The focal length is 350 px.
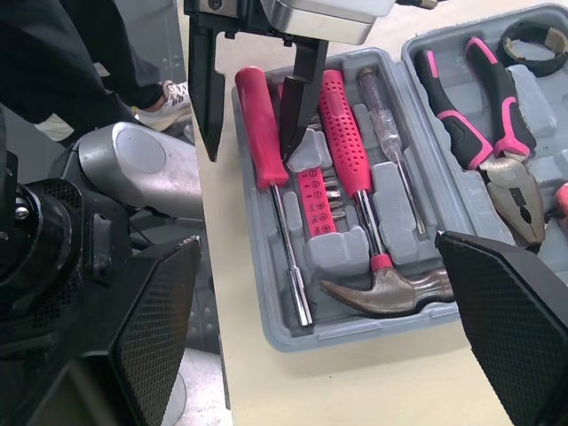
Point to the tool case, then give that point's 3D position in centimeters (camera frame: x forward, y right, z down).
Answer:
[265, 330], at (19.8, -1.1, 6.7)

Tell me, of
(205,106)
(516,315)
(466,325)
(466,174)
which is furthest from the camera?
(466,174)

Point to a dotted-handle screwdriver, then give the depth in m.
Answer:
(342,133), 0.236 m

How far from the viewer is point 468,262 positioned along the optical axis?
0.08m

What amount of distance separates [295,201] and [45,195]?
20.2 centimetres

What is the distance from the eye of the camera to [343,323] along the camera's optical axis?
192mm

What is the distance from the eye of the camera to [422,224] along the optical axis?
0.691 ft

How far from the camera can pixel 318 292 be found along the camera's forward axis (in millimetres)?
206

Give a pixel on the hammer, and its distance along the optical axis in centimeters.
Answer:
(390,288), 19.4 centimeters

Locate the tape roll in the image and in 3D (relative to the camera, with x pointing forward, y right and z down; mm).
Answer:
[512, 43], at (253, 166, -125)

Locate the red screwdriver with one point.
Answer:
(264, 123)

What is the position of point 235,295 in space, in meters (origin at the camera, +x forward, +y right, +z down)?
(0.220, -0.032, 0.052)

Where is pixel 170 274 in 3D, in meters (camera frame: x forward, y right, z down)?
(0.079, -0.026, 0.014)

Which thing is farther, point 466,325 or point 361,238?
point 361,238

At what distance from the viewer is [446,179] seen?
21.5 cm

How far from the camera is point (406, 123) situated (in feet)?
0.76

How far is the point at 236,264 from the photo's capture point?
0.749 feet

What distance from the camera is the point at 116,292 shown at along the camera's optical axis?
2.59 inches

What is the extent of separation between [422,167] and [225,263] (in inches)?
5.55

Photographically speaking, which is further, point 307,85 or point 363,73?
point 363,73

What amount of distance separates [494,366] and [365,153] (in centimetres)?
17.3

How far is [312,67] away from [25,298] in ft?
0.80
